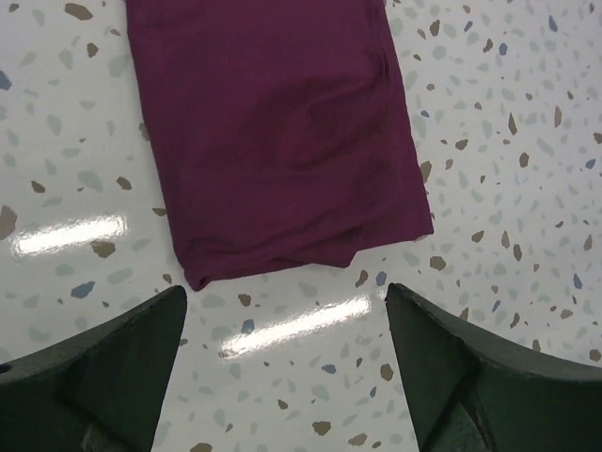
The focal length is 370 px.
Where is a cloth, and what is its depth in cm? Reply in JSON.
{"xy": [275, 112], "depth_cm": 31.3}
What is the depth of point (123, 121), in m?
0.318
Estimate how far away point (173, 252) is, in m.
0.328
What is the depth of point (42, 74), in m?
0.302
